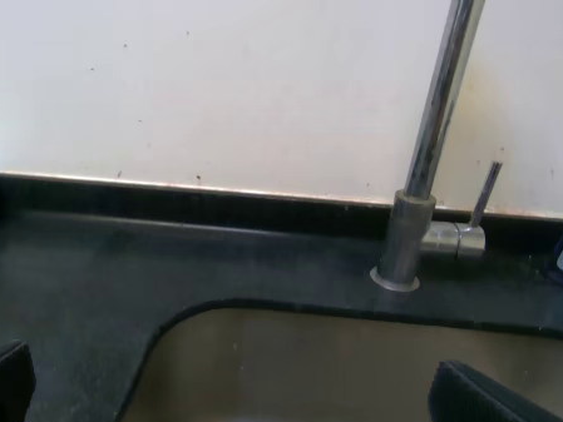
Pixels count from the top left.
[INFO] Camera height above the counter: 236 millimeters.
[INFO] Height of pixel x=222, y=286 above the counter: 0 millimeters.
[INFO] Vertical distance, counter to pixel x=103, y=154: 74 millimeters.
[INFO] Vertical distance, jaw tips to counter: 160 millimeters.
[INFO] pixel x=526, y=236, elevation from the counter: 21 millimeters.
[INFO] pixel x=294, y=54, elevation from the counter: 198 millimeters.
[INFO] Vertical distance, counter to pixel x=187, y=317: 0 millimeters.
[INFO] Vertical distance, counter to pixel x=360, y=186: 58 millimeters.
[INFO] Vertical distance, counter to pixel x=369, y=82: 174 millimeters.
